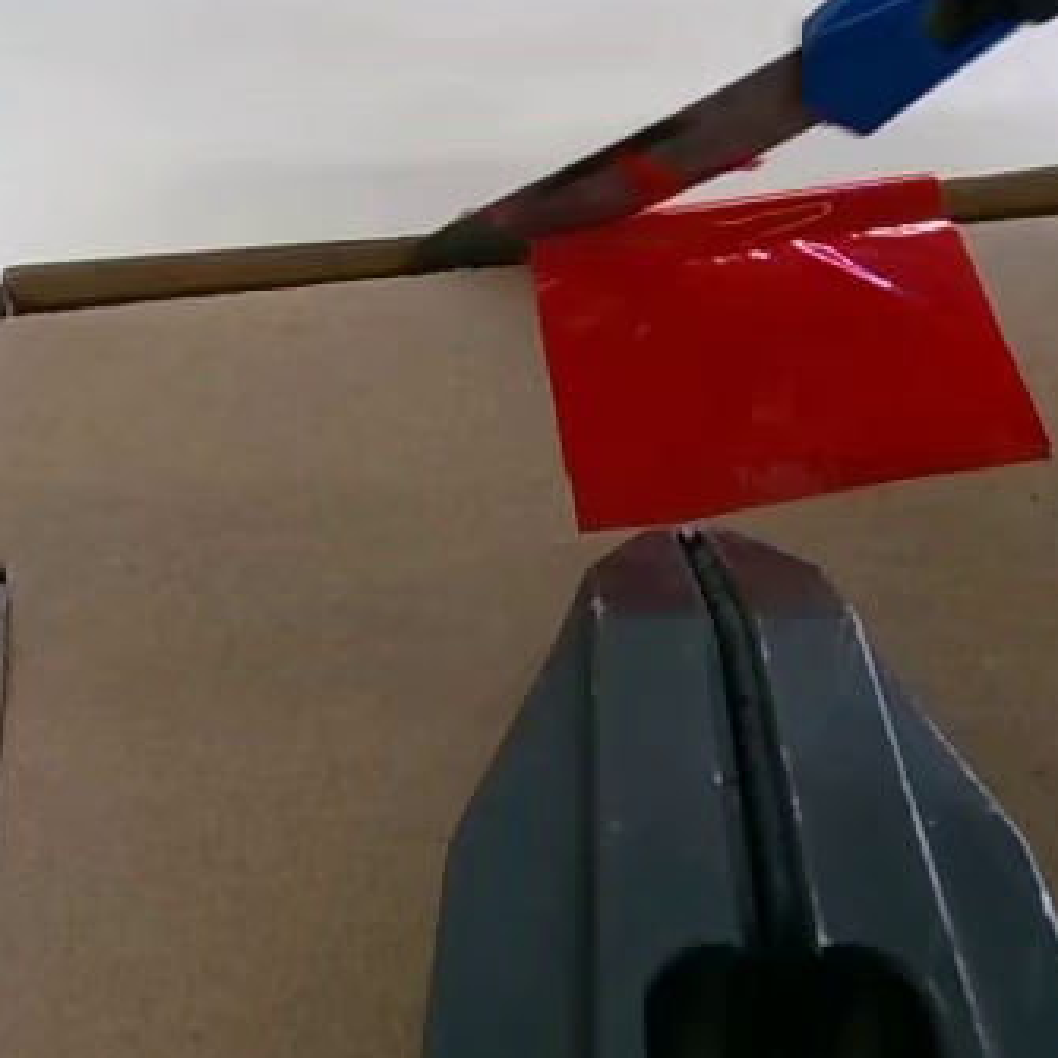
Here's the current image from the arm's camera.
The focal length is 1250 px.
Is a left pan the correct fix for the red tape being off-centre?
no
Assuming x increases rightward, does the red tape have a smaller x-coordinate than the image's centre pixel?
no
